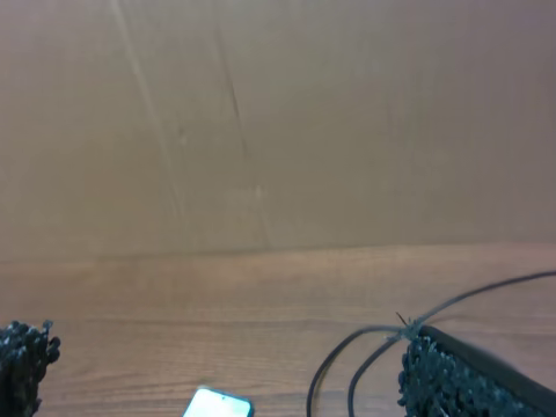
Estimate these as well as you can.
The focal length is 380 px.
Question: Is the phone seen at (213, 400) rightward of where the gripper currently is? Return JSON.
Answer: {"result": false}

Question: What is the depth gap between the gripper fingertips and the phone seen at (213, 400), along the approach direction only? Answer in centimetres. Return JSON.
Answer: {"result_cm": 22.8}

